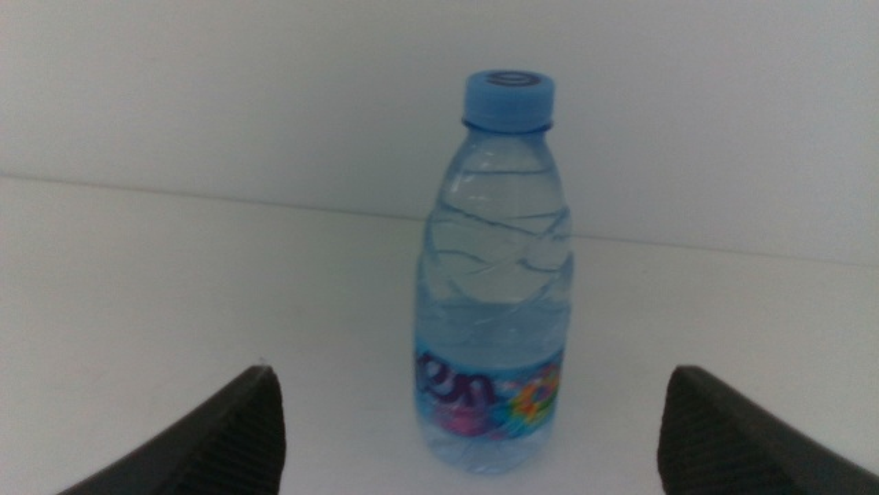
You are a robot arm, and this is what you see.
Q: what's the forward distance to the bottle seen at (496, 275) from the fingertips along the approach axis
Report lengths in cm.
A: approximately 11.3 centimetres
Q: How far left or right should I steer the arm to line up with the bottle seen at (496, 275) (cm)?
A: 1.4 centimetres right
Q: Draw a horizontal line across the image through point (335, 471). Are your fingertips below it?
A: no
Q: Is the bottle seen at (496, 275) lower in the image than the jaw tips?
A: no
